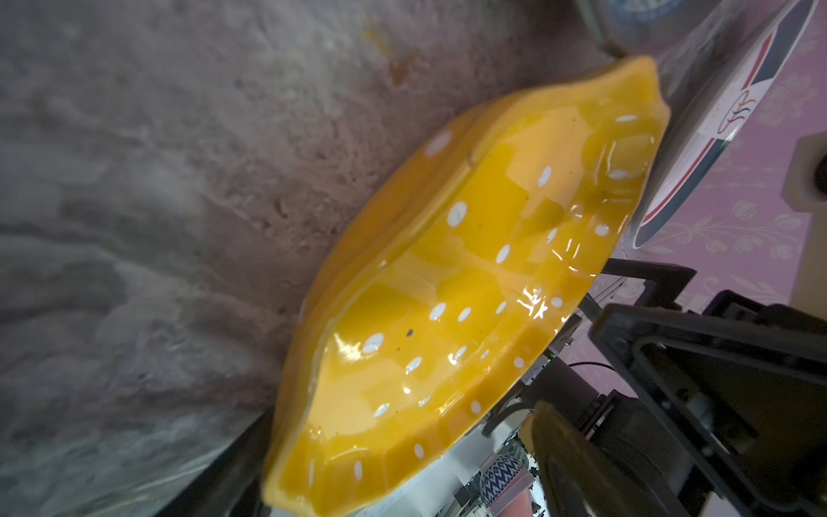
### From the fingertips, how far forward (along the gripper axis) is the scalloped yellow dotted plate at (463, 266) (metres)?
0.030 metres

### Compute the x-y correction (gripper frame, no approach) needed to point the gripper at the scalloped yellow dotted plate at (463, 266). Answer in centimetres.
Right: 2.0 centimetres; up: 3.7 centimetres

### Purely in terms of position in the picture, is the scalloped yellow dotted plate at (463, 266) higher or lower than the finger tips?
Higher

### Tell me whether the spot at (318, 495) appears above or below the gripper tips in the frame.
Below

